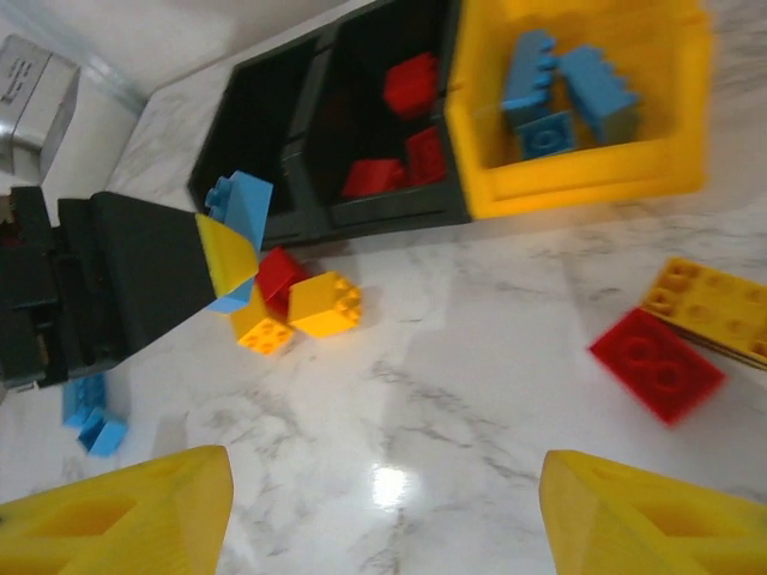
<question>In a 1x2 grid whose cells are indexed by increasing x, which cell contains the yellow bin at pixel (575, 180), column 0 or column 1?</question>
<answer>Column 1</answer>
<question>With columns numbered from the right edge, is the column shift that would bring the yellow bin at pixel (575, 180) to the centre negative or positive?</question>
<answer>Positive</answer>
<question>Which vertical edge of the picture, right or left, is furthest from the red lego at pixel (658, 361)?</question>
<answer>Left</answer>
